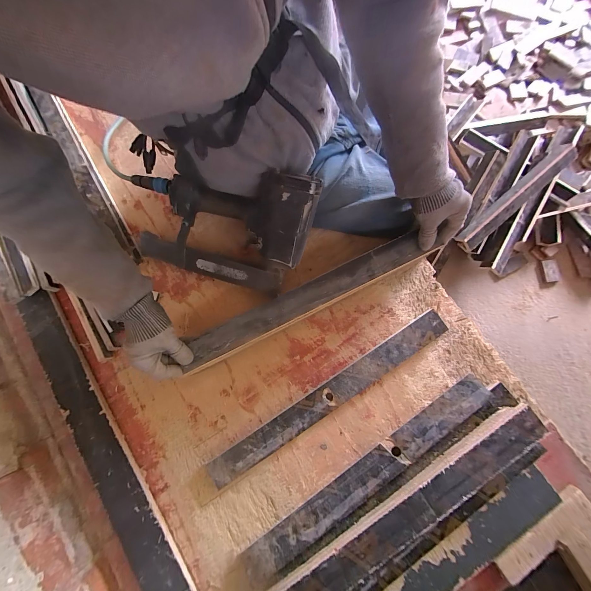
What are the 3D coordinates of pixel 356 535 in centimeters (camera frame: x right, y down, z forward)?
(9.0, 35.4, 37.5)

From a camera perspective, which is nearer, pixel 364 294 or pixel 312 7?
pixel 312 7

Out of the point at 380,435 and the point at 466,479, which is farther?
the point at 380,435

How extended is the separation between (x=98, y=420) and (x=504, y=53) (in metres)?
2.07

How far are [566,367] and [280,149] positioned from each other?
4.683 ft

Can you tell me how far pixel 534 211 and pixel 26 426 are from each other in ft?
5.31

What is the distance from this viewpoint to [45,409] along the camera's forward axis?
19.83 inches

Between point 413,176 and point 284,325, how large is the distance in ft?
1.00

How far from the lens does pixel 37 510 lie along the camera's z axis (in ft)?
1.39

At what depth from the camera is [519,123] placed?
1116 millimetres

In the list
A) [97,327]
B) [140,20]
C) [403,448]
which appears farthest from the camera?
[97,327]

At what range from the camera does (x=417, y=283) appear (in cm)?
51.5

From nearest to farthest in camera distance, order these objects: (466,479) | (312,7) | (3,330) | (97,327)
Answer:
(312,7) → (466,479) → (97,327) → (3,330)

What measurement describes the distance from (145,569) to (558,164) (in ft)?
5.32

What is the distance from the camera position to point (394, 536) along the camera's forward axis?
0.37 m

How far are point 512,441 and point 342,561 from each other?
31.2 centimetres

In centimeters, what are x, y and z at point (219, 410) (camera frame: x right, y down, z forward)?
(-14.5, 21.8, 48.1)

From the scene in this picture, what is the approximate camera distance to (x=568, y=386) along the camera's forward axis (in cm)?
104.2

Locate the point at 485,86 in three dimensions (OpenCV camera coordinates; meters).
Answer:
(0.893, -0.986, 1.199)

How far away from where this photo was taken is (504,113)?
3.816 ft

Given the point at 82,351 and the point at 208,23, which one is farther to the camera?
the point at 82,351

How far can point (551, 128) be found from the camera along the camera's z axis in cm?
107.1

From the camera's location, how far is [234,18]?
0.18m
